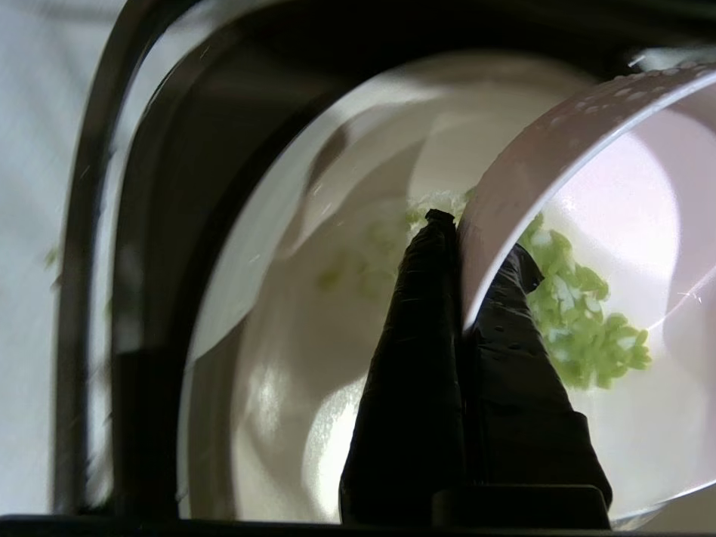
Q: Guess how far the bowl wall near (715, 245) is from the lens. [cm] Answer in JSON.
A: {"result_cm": 14.2}
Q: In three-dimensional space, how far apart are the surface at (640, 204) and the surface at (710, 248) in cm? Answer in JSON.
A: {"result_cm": 2.7}
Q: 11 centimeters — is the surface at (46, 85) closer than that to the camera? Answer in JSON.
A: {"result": false}
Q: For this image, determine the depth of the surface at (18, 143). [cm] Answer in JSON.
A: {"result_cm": 25.3}
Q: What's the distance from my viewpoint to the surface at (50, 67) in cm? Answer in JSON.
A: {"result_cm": 26.5}
